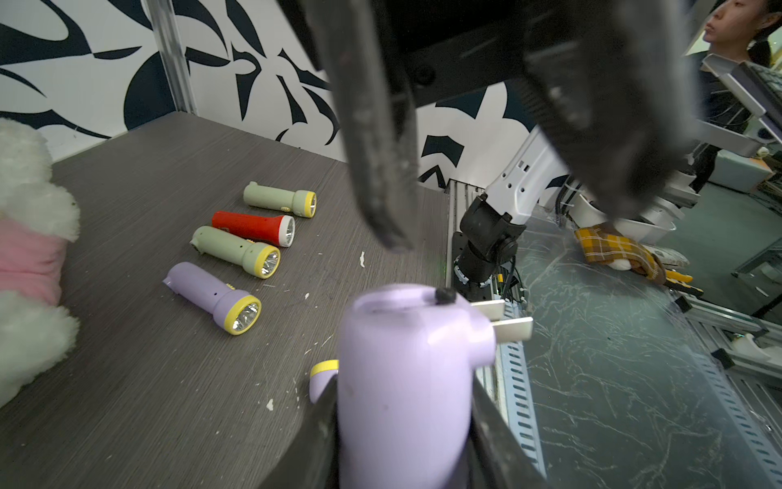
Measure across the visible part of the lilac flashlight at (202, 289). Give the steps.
Physical size ≈ 12.0 cm
Endpoints: (170, 269), (254, 322)
Size in pixels = √((254 − 170)² + (322 − 269)²) = 99 px
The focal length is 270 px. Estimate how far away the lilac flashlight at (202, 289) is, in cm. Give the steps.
Distance = focal length × physical size / size in pixels = 270 × 12.0 / 99 = 32.7 cm
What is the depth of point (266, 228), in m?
0.425
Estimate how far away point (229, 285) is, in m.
0.356
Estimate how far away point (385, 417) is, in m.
0.060
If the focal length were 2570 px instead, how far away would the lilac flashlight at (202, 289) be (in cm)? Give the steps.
Distance = focal length × physical size / size in pixels = 2570 × 12.0 / 99 = 311.5 cm
